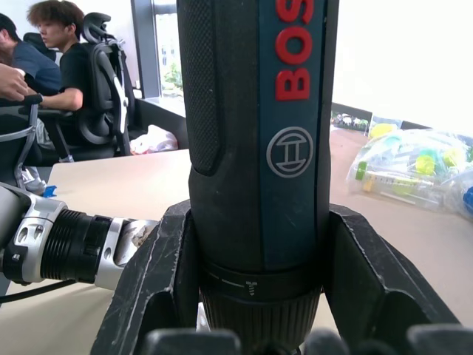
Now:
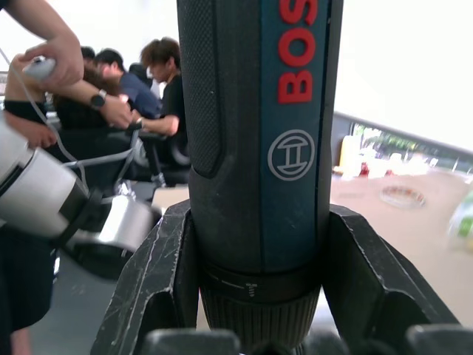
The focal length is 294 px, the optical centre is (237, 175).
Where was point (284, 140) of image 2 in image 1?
moved
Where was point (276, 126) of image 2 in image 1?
on the gripper
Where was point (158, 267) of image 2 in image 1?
on the gripper
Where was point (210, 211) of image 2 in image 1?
on the gripper
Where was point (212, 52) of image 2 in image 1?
on the gripper
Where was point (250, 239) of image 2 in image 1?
on the gripper
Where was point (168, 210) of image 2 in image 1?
on the gripper
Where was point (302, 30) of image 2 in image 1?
on the gripper
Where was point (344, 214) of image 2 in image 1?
on the gripper
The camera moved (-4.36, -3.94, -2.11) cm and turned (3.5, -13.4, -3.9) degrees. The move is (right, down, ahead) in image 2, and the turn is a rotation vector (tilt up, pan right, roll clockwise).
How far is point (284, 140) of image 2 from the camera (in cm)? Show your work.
Same point in image 1: it moved, so can't triangulate
Depth ~ 6.1 cm
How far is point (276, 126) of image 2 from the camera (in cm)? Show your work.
Same point in image 1: it moves with the camera, so can't triangulate
Depth ~ 5.9 cm
